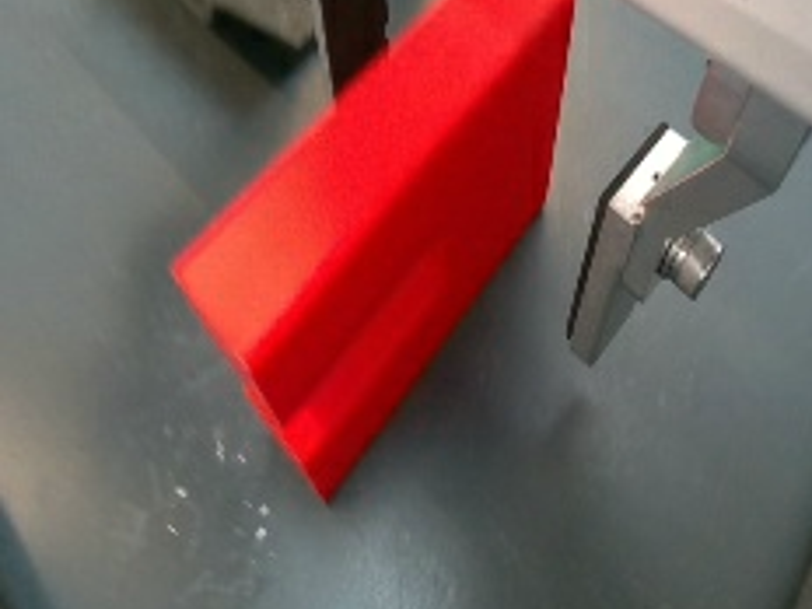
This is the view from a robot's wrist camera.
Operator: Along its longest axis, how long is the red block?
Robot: 100 millimetres end to end.
